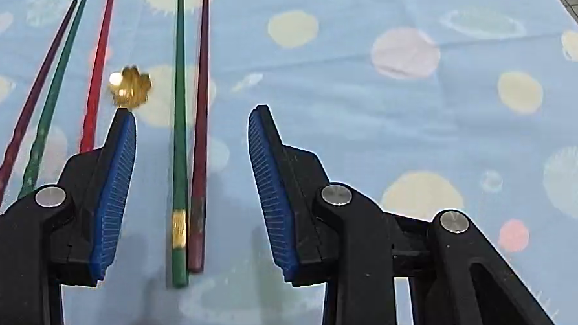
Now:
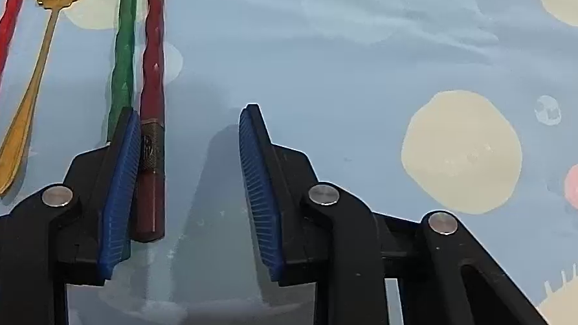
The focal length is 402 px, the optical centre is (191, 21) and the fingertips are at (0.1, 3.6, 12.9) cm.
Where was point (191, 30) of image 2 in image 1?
[231, 129]
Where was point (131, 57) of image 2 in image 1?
[185, 149]
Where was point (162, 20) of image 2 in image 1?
[206, 119]
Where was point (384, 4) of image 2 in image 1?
[371, 107]
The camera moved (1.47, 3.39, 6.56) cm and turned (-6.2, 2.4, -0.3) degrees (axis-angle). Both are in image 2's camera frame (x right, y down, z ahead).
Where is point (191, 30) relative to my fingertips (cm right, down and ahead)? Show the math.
Same point in image 1: (231, 129)
Lens distortion: too large to triangulate
Estimated depth: about 16.2 cm
Right of the camera = (x - centre x) * depth / focal length = (191 - 191) * 16.2 / 402 = 0.0 cm
Down from the camera = (y - centre y) * depth / focal length = (30 - 21) * 16.2 / 402 = 0.4 cm
From the fingertips = (right, down, depth) - fingertips = (0.0, 0.4, 16.2) - (0.1, 3.6, 12.9) = (-0.1, -3.2, 3.3) cm
Would closing now pinch that exact spot? no
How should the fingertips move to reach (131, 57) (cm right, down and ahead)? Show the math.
Same point in image 1: (185, 149)
Lens distortion: too large to triangulate
Estimated depth: about 15.7 cm
Right of the camera = (x - centre x) * depth / focal length = (131 - 191) * 15.7 / 402 = -2.3 cm
Down from the camera = (y - centre y) * depth / focal length = (57 - 21) * 15.7 / 402 = 1.4 cm
From the fingertips = (right, down, depth) - fingertips = (-2.3, 1.4, 15.7) - (0.1, 3.6, 12.9) = (-2.4, -2.2, 2.8) cm
Would closing now pinch that exact spot? no
